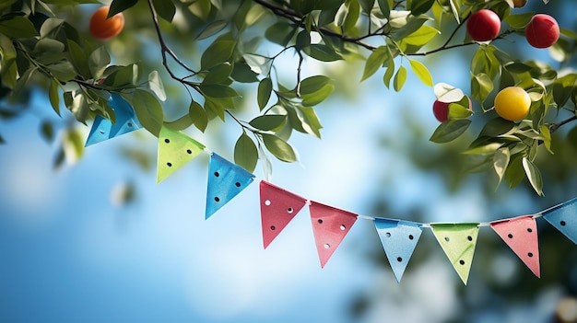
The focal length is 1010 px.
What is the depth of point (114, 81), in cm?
155.6
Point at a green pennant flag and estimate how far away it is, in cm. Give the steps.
Position in the image: (457, 245)
Edges: (450, 224), (465, 284)
Size in pixels = sqrt((465 - 450)^2 + (284 - 224)^2) = 62 px
Physical size ≈ 10.5 cm
Depth = focal length * physical size / size in pixels = 1010 * 10.5 / 62 = 171.0 cm
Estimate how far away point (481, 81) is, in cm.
165.3
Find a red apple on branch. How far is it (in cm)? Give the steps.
Position in the image: (542, 31)
Edges: (532, 45), (551, 17)
Size in pixels = sqrt((551 - 532)^2 + (45 - 17)^2) = 34 px
Physical size ≈ 5.6 cm
Depth = focal length * physical size / size in pixels = 1010 * 5.6 / 34 = 166.4 cm
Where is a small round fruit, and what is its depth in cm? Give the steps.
Position in the image: (512, 103)
Edges: (495, 104), (530, 103)
Size in pixels = sqrt((530 - 495)^2 + (104 - 103)^2) = 35 px
Physical size ≈ 5.6 cm
Depth = focal length * physical size / size in pixels = 1010 * 5.6 / 35 = 161.6 cm
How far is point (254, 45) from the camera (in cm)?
182.4
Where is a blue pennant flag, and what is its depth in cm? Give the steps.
Position in the image: (224, 182)
Edges: (206, 218), (233, 164)
Size in pixels = sqrt((233 - 206)^2 + (218 - 164)^2) = 60 px
Physical size ≈ 10.1 cm
Depth = focal length * physical size / size in pixels = 1010 * 10.1 / 60 = 170.0 cm
